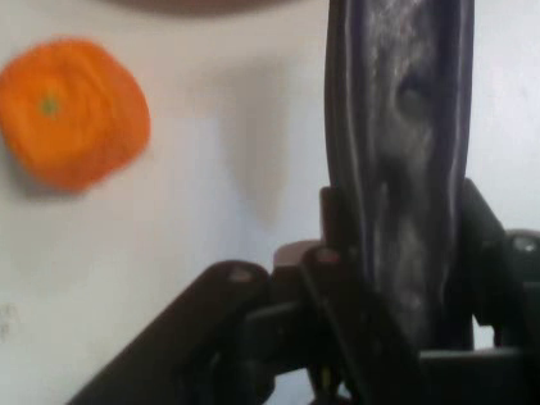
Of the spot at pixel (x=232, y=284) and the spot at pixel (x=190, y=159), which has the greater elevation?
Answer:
It's the spot at pixel (x=232, y=284).
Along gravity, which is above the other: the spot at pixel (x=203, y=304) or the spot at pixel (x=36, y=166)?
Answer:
It's the spot at pixel (x=203, y=304).
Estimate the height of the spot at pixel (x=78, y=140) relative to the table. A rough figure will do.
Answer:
Its height is 5 cm.
